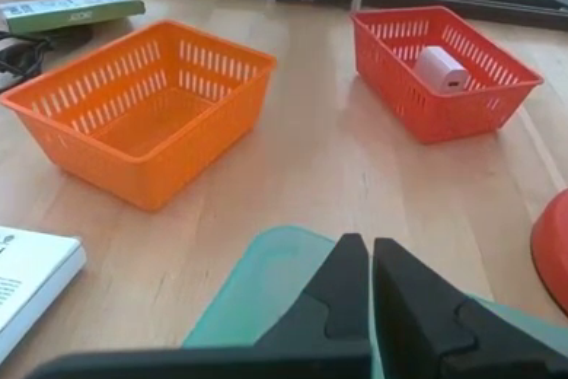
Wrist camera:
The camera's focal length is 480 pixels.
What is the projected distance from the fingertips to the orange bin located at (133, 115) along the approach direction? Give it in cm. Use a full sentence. For the fingertips to be even with the orange bin located at (133, 115), the arm must advance 27.8 cm.
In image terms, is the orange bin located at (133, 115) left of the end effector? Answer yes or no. Yes
